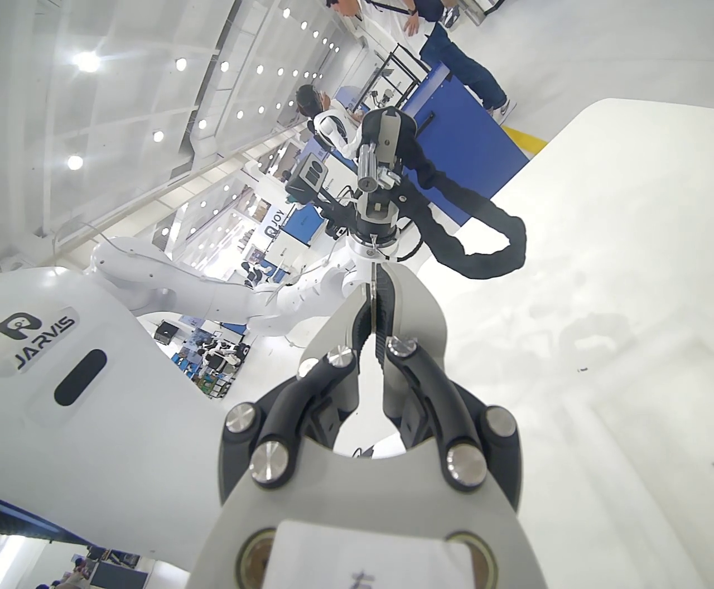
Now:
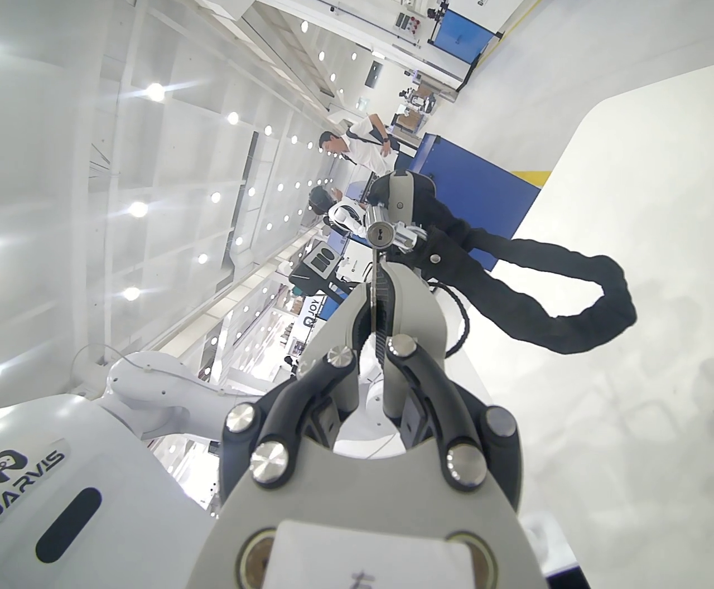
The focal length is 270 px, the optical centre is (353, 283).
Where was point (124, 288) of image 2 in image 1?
[66, 155]
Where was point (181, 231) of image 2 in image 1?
[135, 98]
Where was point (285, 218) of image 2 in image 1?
[260, 110]
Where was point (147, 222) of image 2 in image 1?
[97, 80]
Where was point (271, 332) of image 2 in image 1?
[228, 234]
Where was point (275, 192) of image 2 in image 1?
[252, 73]
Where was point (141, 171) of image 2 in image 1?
[97, 14]
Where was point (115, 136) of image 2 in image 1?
out of view
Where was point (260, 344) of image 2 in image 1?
[216, 245]
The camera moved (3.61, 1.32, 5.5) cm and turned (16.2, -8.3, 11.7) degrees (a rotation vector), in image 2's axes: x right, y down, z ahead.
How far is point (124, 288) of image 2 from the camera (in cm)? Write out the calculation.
In image 1: (66, 155)
Lens distortion: too large to triangulate
Depth: about 352.6 cm
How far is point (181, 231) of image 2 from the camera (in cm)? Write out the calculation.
In image 1: (135, 98)
Lens distortion: too large to triangulate
Depth: about 409.7 cm
